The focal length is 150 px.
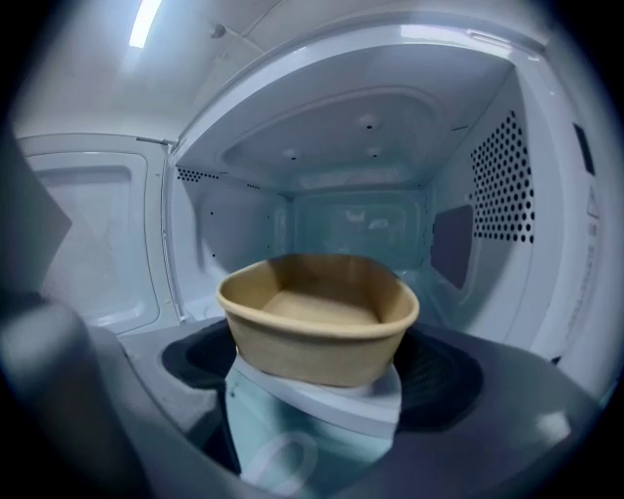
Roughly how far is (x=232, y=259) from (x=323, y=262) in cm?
16.7

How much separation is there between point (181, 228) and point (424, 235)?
1.196 ft

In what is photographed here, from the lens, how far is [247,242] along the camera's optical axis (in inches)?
10.14

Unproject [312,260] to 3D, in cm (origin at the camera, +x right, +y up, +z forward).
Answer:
(0.0, -1.4, 15.1)

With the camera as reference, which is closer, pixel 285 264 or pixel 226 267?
pixel 285 264

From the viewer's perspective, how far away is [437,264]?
0.159m

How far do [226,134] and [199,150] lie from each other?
43mm

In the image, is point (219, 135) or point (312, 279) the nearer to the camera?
point (219, 135)

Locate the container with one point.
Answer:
[321,326]

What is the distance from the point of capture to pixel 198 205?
16.4 cm

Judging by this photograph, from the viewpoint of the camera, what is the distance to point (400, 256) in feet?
0.866

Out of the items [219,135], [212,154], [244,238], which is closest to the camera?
[219,135]

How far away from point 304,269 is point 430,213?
211mm

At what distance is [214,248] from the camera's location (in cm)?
19.7

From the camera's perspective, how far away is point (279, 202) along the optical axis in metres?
0.324

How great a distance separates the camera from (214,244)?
198 millimetres

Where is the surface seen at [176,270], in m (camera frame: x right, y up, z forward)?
(-0.172, -0.029, 0.146)

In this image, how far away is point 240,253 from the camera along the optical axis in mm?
245
